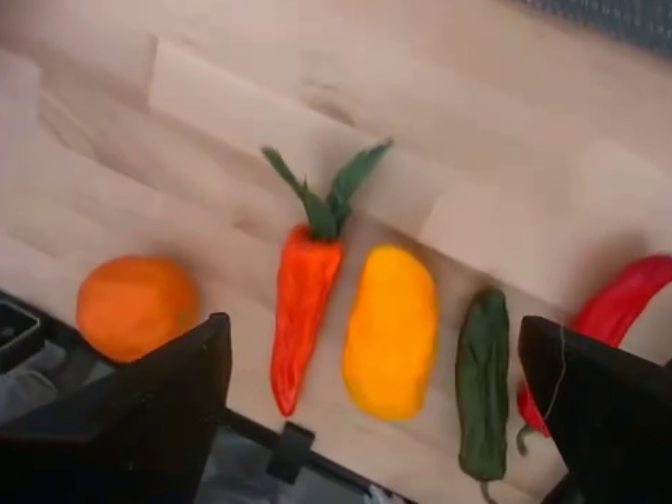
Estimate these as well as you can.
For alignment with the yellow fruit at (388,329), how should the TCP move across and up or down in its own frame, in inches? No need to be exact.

Right by 1 in, down by 3 in.

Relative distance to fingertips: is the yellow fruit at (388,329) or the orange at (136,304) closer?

The yellow fruit.

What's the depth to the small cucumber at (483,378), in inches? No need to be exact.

~11 in.

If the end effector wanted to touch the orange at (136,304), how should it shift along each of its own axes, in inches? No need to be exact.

Left by 5 in, down by 3 in, forward by 6 in.

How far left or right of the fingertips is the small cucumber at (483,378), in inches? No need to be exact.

Right by 3 in.

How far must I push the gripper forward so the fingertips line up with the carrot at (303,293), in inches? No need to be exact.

~6 in.

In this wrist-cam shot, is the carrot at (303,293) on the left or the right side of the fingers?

Left.

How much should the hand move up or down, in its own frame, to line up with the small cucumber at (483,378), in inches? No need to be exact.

Down by 4 in.

